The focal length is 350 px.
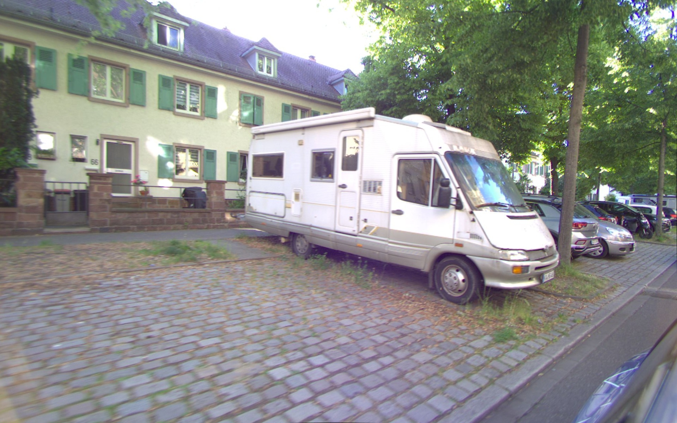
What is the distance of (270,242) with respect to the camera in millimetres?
8843

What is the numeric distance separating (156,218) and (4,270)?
18.8 feet

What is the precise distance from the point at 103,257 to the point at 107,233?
3.71 m

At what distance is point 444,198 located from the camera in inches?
187

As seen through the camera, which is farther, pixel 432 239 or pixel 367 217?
pixel 367 217

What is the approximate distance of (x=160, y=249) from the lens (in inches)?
278

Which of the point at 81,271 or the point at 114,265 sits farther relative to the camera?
the point at 114,265

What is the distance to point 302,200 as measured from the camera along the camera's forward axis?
7365mm

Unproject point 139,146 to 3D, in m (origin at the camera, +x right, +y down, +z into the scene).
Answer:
(-7.75, -2.32, 13.95)

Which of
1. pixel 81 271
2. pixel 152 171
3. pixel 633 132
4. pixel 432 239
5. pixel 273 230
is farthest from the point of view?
pixel 633 132

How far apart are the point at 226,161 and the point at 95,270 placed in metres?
11.3

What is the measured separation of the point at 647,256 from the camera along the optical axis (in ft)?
33.5

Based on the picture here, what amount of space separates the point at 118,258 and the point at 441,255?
5498 mm

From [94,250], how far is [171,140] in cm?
931

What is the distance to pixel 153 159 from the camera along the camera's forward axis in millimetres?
14282

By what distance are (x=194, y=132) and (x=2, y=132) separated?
7238 mm

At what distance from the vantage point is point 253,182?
29.1 ft

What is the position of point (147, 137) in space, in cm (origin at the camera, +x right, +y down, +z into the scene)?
(-752, -272, 1415)

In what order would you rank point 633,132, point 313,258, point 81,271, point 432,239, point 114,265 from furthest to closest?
point 633,132 → point 313,258 → point 114,265 → point 81,271 → point 432,239

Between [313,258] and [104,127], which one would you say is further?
[104,127]

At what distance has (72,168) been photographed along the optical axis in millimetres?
12580

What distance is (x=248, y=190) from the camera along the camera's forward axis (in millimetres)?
9076

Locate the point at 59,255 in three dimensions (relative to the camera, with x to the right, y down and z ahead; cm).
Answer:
(-468, 78, 597)
